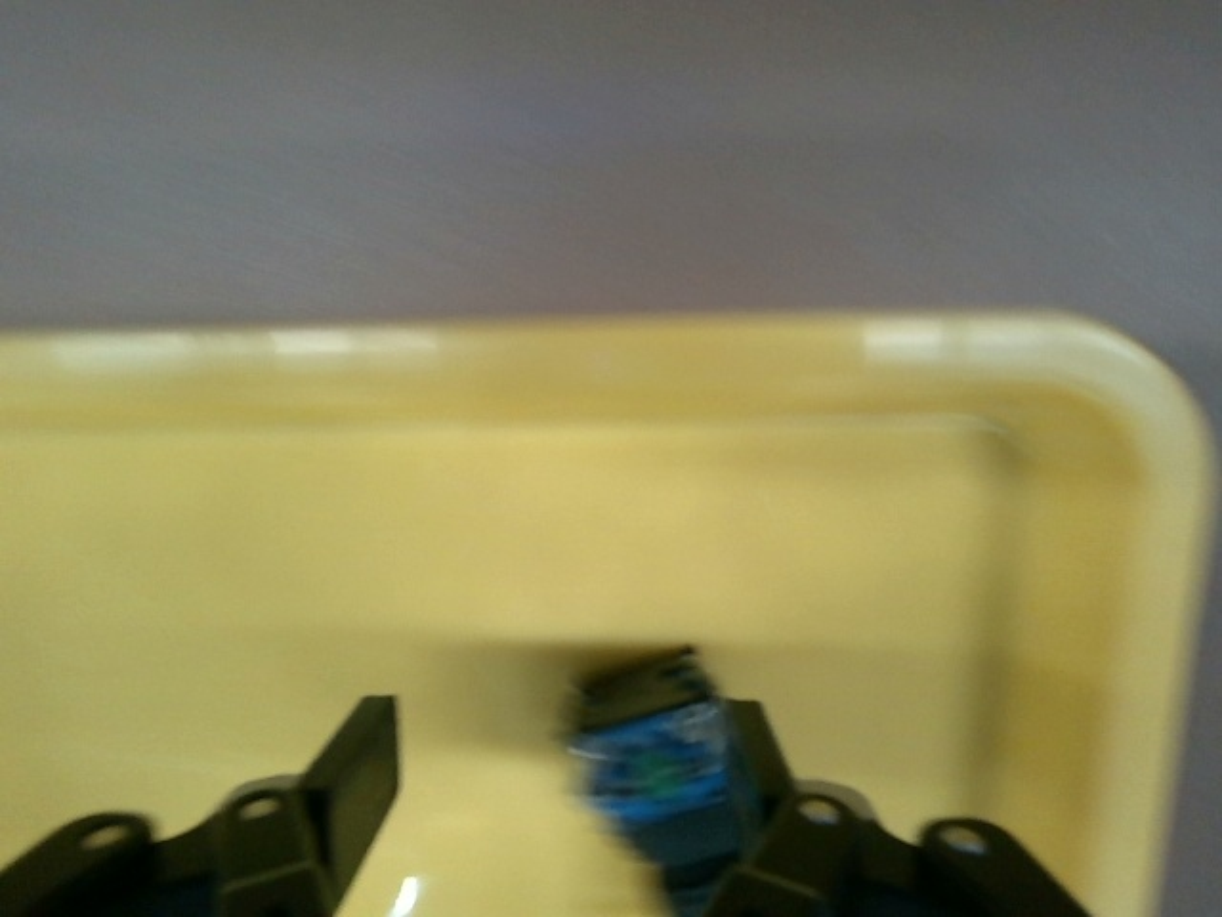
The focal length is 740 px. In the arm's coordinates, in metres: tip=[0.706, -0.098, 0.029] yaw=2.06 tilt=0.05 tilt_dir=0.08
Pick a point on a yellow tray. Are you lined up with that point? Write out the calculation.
Yellow tray: at (919, 533)
Where the gripper would land: (573, 686)
Error right in the image ≈ 0.086 m
Error up in the image ≈ 0.037 m
Image right, in the arm's axes = (cos(yaw), sin(yaw)) = (cos(2.06), sin(2.06)) = (-0.470, 0.883)
Image up, in the arm's axes = (-sin(yaw), cos(yaw)) = (-0.883, -0.470)
Move = error right × image right + error up × image up = 0.086 × (-0.470, 0.883) + 0.037 × (-0.883, -0.470) = (-0.073, 0.059) m
New position = tip + move = (0.706, -0.098) + (-0.073, 0.059) = (0.633, -0.039) m
Distance to move = √((-0.073)² + 0.059²) = 0.094 m
Lined up (within 0.02 m)? 0.094 ≥ 0.02, so no
